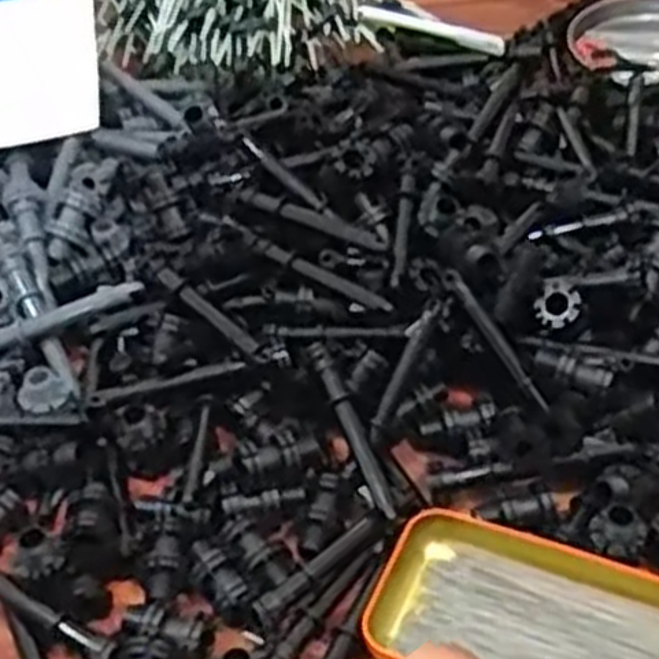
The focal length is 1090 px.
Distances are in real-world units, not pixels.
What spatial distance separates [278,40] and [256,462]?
0.41 metres

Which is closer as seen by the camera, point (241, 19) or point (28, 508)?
point (28, 508)

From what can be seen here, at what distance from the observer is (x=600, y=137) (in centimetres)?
69.6

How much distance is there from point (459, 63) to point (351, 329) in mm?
285

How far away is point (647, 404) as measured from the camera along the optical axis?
515 millimetres

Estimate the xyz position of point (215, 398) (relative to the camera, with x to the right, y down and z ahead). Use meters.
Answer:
(-0.056, 0.034, 0.544)

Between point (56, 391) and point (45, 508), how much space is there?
0.211 feet

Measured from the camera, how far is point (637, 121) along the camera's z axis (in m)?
0.67

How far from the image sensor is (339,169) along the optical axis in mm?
588

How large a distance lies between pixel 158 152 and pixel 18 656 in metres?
0.33

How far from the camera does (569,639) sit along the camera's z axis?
1.519 ft

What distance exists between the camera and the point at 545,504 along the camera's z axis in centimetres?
49.4

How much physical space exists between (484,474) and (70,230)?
0.938ft

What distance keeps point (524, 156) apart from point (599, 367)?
183 mm

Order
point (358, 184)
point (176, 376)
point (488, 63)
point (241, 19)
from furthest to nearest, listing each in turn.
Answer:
1. point (241, 19)
2. point (488, 63)
3. point (358, 184)
4. point (176, 376)

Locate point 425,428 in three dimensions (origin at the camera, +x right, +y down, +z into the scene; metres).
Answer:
(0.047, 0.049, 0.535)

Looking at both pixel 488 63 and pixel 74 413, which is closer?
pixel 74 413

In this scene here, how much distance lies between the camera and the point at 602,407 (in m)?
0.51

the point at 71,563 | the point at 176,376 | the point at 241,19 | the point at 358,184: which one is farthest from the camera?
the point at 241,19

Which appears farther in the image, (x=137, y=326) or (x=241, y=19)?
(x=241, y=19)

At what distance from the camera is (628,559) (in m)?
0.46

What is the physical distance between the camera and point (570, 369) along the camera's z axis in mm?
513

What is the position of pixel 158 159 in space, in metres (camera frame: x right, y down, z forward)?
(-0.104, -0.103, 0.673)
